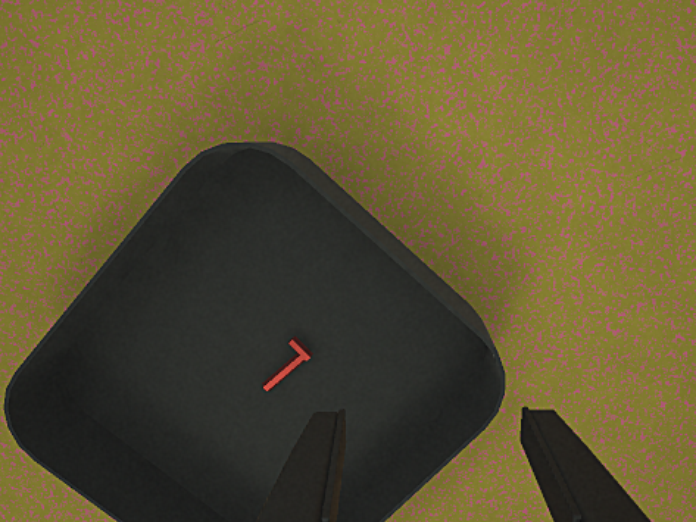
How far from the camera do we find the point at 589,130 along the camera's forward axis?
0.866 feet

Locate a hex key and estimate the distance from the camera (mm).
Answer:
(290, 365), 305 mm

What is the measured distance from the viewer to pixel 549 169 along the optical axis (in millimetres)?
271

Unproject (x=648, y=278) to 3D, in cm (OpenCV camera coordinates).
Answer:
(17.9, 1.0, 28.0)

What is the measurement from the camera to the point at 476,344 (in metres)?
0.297

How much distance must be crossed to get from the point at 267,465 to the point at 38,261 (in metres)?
0.189

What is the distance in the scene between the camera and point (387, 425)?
316 millimetres

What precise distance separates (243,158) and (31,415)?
190 mm

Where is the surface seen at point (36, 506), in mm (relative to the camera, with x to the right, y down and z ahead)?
(-209, 166, 358)

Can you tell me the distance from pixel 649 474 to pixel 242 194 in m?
0.313

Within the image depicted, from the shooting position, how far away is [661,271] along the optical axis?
0.914ft

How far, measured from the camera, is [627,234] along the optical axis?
27.5cm

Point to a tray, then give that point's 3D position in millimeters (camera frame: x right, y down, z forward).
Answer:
[206, 346], at (-86, 52, 314)

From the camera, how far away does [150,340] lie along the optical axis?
0.317 metres

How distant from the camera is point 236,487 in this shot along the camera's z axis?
1.105 feet

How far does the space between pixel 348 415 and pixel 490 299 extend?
0.381 feet
